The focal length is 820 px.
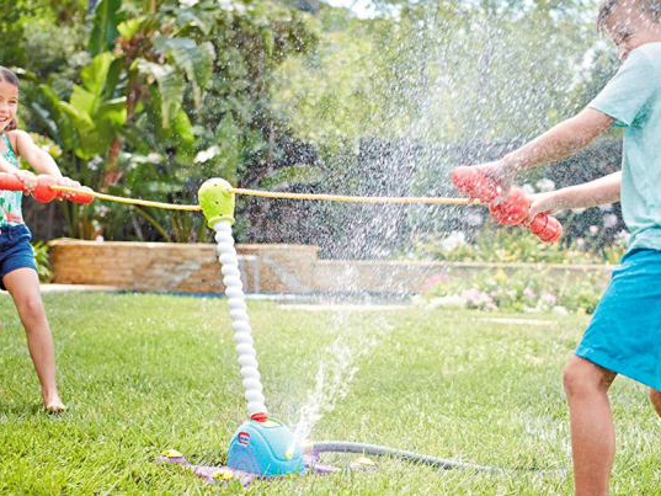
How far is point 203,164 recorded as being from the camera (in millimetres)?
9605

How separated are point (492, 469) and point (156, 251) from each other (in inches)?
291

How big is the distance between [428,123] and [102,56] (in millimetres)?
4201

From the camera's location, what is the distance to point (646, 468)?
223cm

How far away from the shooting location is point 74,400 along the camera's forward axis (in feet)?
9.56

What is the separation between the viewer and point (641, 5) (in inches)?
69.9

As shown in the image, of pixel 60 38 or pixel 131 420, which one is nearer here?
pixel 131 420

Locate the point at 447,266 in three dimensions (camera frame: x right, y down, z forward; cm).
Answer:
(131, 21, 912)

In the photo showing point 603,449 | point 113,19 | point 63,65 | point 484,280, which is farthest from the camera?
point 63,65

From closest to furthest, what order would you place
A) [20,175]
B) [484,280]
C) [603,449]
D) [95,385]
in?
[603,449] < [20,175] < [95,385] < [484,280]

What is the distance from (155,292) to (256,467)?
714cm

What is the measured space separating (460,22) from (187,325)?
6403mm

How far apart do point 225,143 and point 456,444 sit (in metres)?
7.61

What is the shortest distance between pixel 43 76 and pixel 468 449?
1178cm

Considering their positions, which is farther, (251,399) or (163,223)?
(163,223)

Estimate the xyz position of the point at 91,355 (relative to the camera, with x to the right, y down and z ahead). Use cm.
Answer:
(-116, 52, 402)

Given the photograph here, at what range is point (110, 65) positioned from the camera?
378 inches

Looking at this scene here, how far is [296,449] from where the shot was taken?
2.12 meters

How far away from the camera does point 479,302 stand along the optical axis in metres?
7.32

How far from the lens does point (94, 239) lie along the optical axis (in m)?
10.2

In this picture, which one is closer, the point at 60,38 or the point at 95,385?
the point at 95,385

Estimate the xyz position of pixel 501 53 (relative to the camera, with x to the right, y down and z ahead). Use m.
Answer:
(2.05, -2.33, 9.73)

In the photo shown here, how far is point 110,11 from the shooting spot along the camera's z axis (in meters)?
9.66
